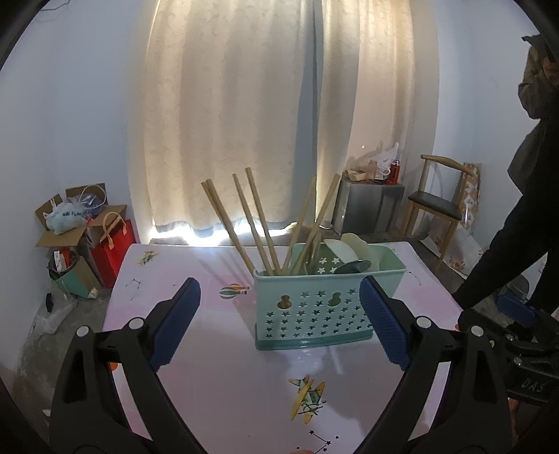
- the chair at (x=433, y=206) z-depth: 1207 mm.
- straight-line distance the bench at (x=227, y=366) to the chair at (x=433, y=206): 1525 mm.
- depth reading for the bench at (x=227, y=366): 247 mm.
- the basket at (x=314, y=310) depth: 261 mm.
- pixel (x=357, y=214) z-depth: 1553 mm.
